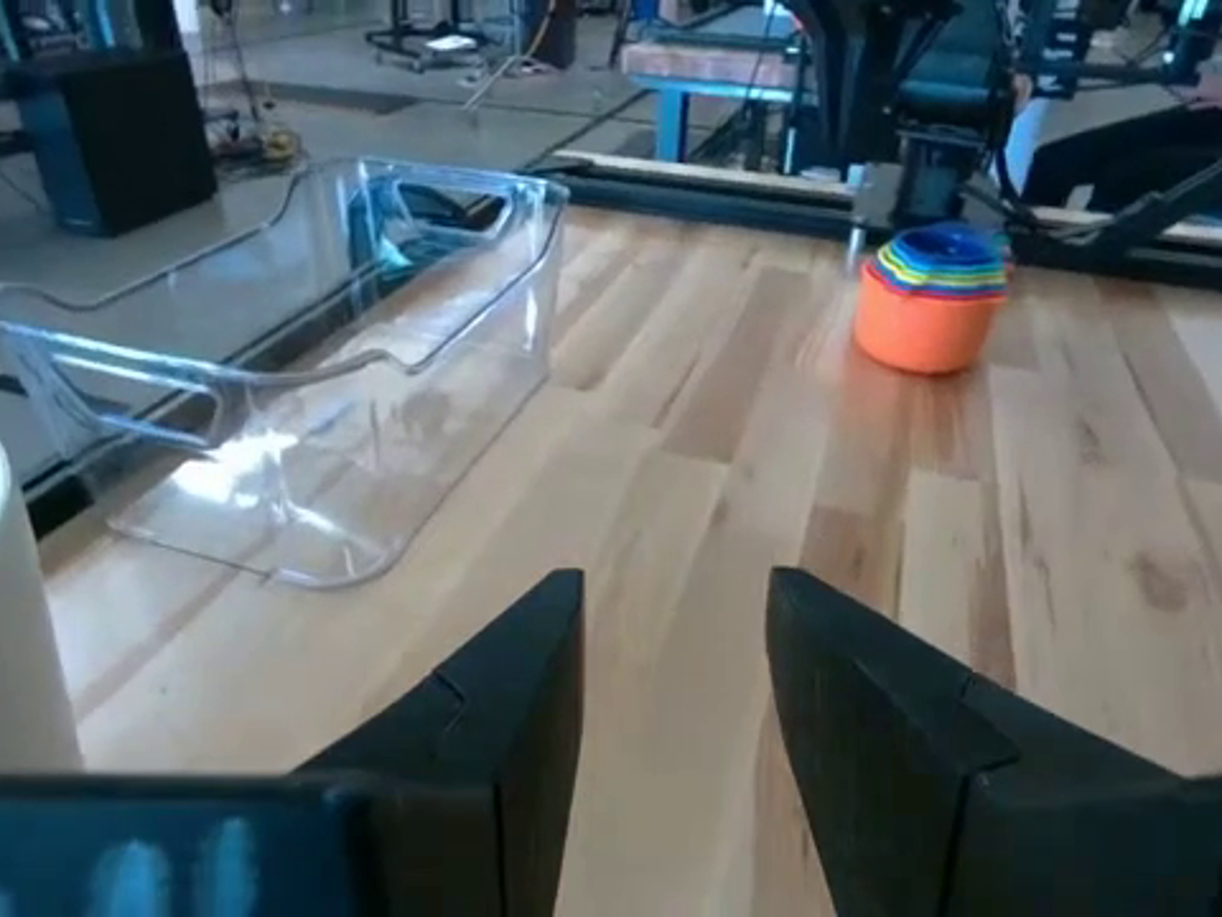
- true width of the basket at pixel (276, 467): 252 millimeters
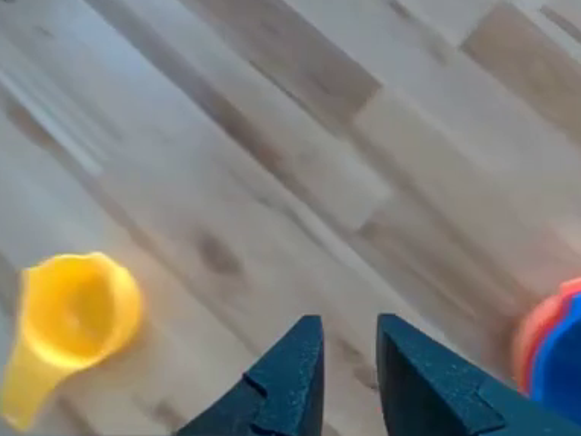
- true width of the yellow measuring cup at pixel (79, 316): 67 millimeters
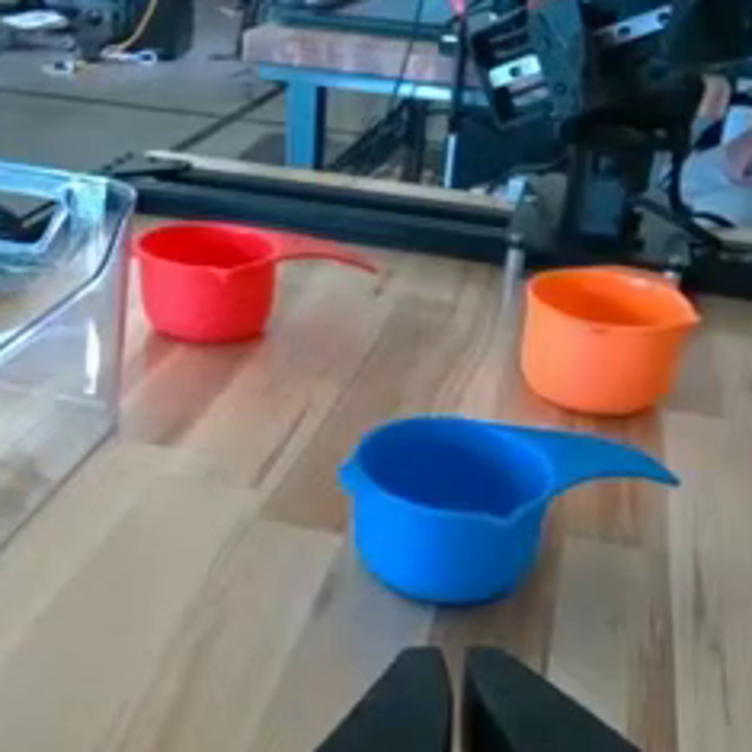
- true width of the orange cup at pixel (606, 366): 77 millimeters
